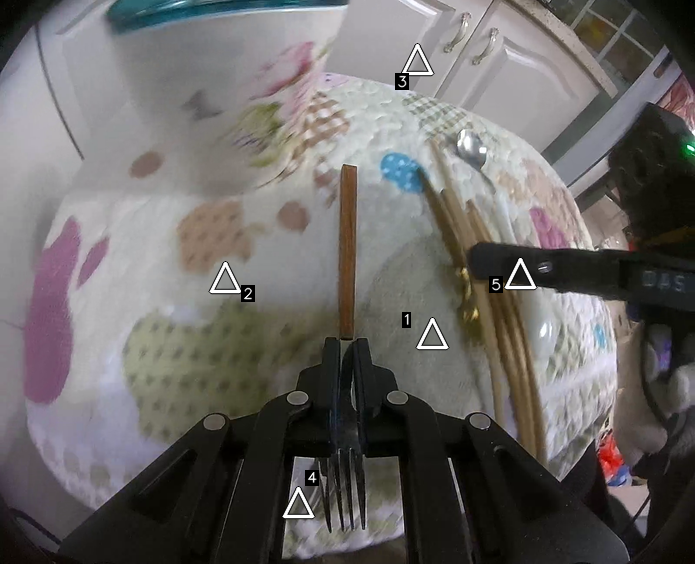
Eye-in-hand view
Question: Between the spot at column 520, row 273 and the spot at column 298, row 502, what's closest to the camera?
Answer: the spot at column 298, row 502

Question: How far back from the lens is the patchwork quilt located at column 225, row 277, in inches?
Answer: 5.1 in

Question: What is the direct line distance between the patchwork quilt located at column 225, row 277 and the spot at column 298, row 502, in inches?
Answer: 4.7 in

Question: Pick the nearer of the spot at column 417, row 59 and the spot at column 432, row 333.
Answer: the spot at column 432, row 333

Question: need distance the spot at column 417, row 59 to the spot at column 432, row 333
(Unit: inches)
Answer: 20.9 in

